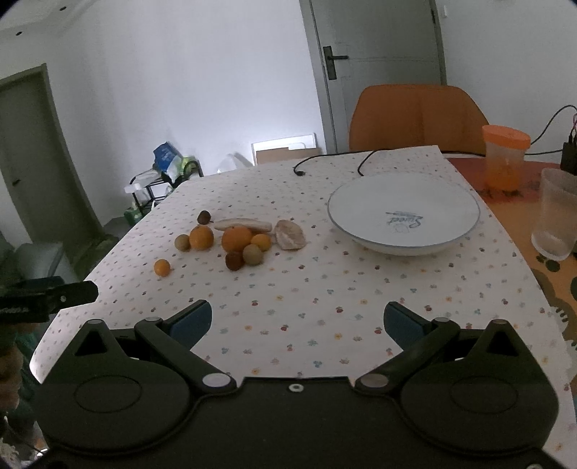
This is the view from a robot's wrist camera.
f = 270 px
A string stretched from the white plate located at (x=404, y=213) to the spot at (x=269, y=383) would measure 13.9 inches.
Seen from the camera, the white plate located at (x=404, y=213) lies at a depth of 14.3 inches.
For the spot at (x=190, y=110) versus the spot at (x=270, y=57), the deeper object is the spot at (x=190, y=110).
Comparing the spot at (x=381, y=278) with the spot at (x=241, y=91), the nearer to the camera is the spot at (x=381, y=278).
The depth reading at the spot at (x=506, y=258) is 9.8 inches.
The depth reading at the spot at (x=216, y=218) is 18.5 inches.
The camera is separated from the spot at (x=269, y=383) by 2.2 inches.
